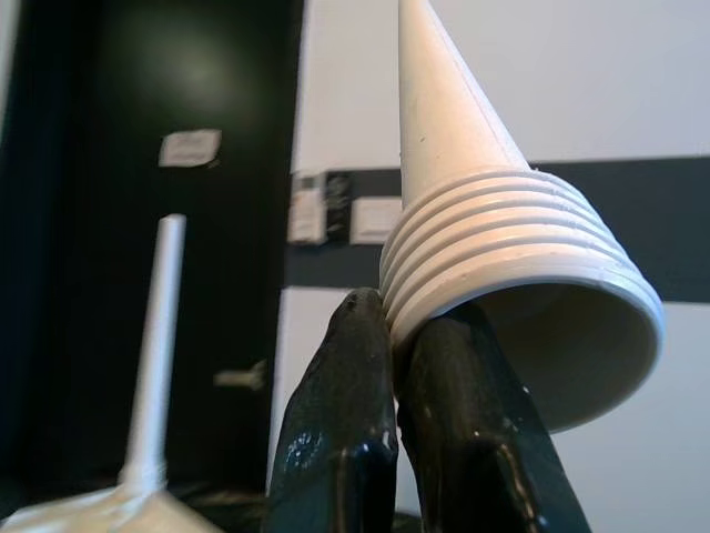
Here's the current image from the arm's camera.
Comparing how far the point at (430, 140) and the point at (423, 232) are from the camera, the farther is the point at (430, 140).
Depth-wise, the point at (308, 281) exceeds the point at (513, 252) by 75.2 cm.
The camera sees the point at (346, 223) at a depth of 82.2 cm.
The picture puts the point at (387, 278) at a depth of 8.4 cm.
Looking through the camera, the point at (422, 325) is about 7.3 cm away.
